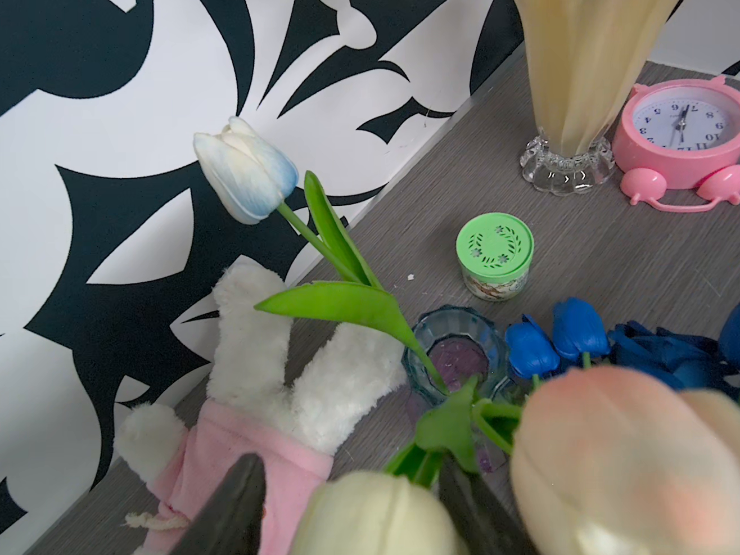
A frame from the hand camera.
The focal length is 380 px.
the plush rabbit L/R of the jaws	Left
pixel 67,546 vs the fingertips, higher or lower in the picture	Lower
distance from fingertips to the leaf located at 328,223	14 centimeters
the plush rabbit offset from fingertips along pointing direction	15 centimeters
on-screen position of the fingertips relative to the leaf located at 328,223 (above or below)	Below
